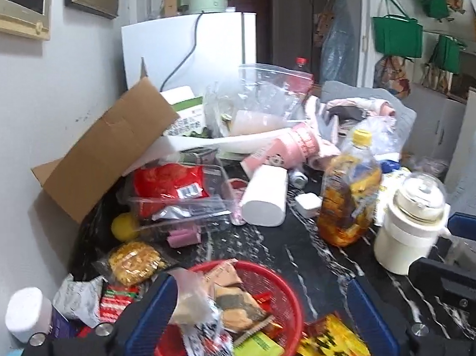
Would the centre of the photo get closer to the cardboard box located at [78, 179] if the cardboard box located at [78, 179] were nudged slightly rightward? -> Yes.
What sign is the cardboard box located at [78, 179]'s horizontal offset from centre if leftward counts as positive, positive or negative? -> Positive.
